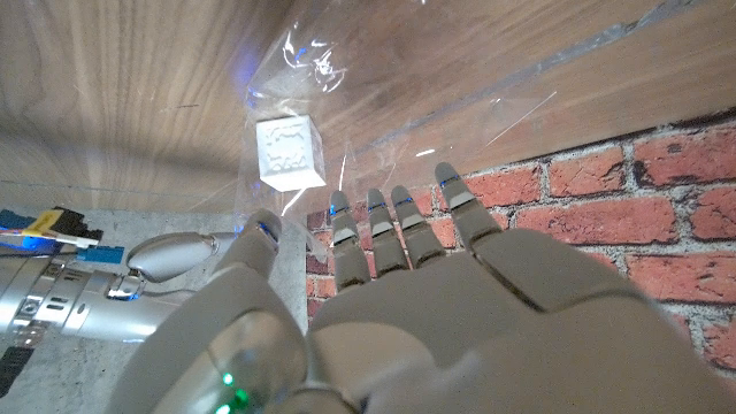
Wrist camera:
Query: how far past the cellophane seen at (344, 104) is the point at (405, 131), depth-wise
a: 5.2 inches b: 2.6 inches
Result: b
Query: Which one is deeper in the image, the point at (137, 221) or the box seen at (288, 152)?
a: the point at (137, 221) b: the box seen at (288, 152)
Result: a
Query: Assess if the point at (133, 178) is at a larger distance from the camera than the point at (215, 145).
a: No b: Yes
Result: b
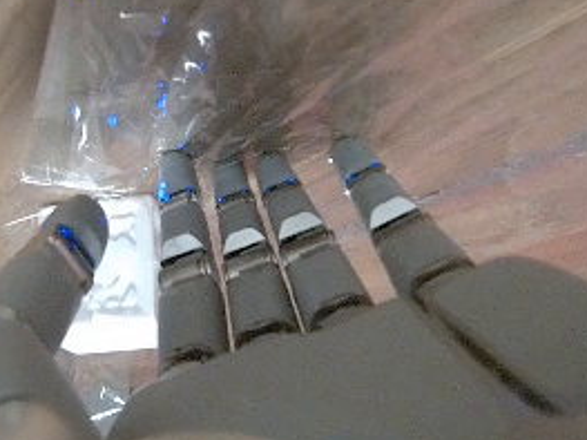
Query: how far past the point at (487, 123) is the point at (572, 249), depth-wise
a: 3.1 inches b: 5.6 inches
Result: a
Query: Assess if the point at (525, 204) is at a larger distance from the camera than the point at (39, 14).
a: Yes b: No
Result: a
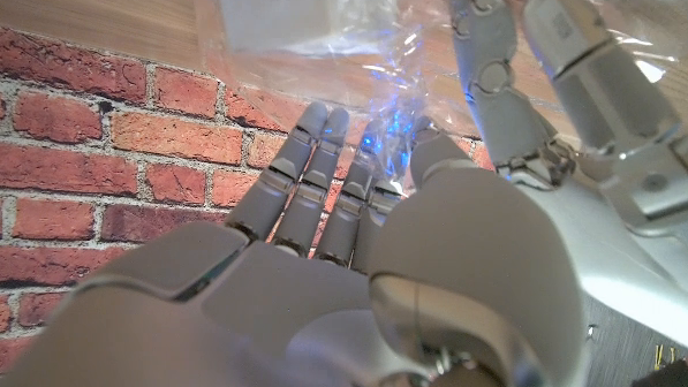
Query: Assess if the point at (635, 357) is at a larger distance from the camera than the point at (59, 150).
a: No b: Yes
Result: b
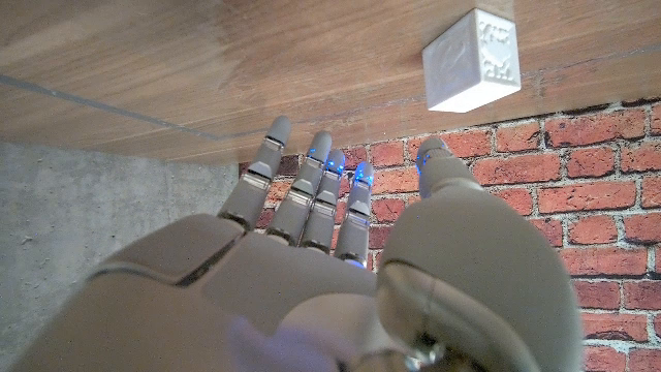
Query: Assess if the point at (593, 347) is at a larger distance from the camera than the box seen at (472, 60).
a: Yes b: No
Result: a
